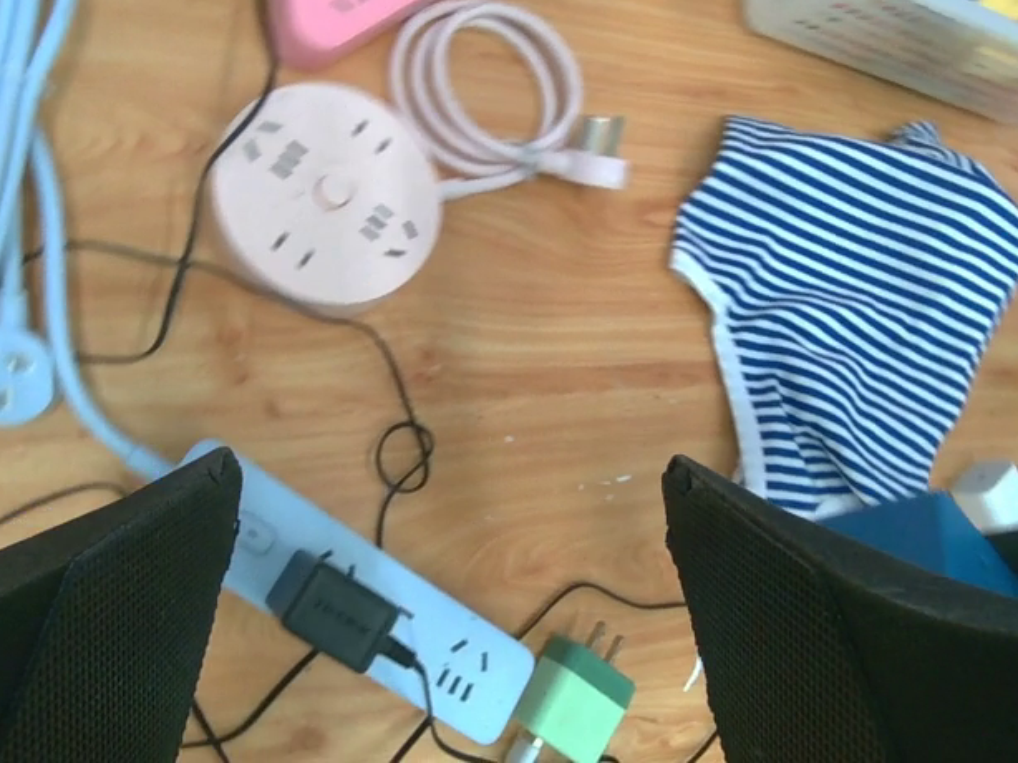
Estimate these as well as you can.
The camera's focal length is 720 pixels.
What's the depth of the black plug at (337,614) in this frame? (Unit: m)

0.240 m

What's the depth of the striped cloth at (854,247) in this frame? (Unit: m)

0.436 m

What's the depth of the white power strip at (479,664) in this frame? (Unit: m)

0.303 m

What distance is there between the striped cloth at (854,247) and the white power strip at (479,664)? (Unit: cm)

33.7 cm

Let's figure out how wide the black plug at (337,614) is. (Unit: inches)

1.0 in

